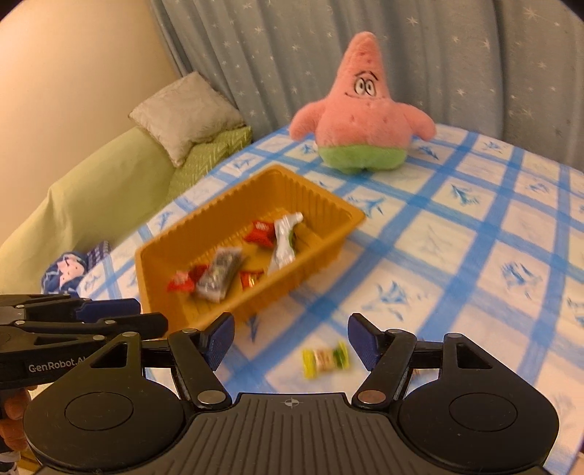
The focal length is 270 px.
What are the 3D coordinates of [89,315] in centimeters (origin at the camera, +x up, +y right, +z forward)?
(-4.7, -15.4, 16.3)

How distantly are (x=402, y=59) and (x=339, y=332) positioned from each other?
28.33 inches

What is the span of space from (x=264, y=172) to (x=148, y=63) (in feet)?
4.729

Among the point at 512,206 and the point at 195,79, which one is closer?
the point at 512,206

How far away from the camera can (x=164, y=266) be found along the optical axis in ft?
1.294

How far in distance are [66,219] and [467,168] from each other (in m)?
1.485

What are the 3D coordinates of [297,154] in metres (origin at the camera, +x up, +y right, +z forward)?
(0.217, 0.013, 0.577)

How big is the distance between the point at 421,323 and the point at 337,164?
0.980 ft

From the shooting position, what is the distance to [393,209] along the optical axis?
1.225 feet

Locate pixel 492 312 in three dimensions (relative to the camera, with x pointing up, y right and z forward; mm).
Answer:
(-63, 213, 226)

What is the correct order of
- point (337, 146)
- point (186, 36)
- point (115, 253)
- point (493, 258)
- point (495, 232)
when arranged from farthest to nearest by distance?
point (186, 36)
point (115, 253)
point (337, 146)
point (495, 232)
point (493, 258)

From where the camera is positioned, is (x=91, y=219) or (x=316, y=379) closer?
(x=316, y=379)

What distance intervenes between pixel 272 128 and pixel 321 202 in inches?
39.22

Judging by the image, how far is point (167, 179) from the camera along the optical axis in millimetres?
1233

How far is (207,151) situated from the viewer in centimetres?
101.1

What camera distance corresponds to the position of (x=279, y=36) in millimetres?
721

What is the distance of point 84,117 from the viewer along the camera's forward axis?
102.6 centimetres

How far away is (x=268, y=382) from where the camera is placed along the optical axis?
0.253 meters

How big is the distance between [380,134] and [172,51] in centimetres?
142.9

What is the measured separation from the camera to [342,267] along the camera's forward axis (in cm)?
33.1

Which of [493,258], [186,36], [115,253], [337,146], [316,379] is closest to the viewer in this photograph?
[316,379]

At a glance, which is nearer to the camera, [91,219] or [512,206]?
[512,206]

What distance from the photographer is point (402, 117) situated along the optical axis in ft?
1.222
